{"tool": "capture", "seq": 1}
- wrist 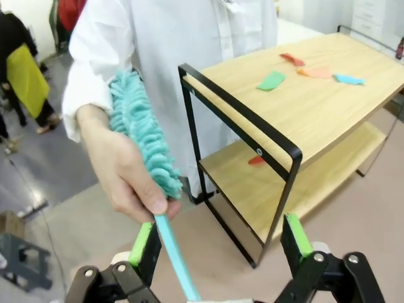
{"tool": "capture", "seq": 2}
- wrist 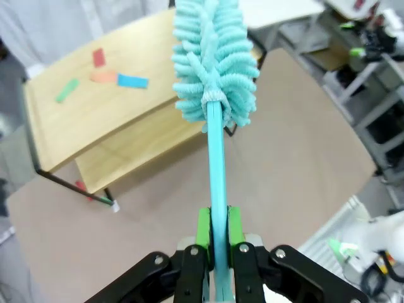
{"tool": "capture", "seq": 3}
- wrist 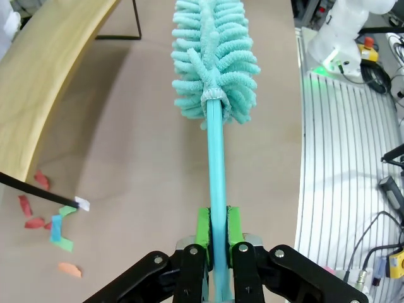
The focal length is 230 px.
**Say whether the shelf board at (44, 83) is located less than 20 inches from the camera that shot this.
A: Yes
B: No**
A

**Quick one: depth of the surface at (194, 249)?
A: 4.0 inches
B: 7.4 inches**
A

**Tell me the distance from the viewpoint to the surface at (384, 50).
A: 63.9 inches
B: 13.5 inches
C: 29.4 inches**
C

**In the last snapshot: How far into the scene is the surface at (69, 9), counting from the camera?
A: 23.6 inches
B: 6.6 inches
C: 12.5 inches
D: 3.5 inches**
C

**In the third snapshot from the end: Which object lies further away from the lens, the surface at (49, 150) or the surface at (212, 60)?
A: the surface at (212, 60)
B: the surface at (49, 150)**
B

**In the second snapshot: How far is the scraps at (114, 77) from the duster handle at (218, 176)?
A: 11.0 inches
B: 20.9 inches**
A

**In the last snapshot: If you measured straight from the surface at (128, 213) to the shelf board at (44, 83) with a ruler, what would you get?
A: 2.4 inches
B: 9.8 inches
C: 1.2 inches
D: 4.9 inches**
B

